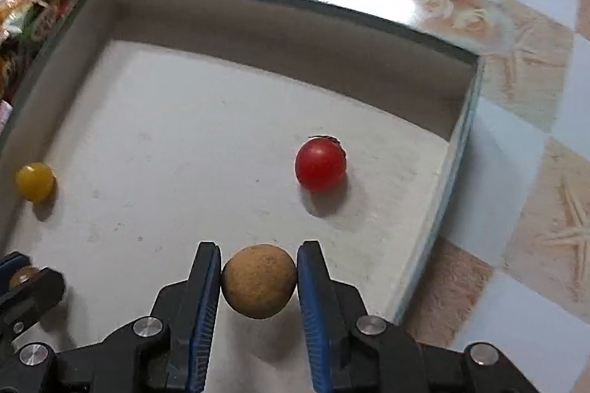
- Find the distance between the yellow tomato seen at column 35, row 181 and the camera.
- The yellow tomato seen at column 35, row 181 appears at a camera distance of 7 inches.
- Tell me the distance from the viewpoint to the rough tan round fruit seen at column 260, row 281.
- The rough tan round fruit seen at column 260, row 281 lies at roughly 5 inches from the camera.
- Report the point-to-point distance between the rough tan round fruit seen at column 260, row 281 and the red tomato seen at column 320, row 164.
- Between the rough tan round fruit seen at column 260, row 281 and the red tomato seen at column 320, row 164, the distance is 2 inches.
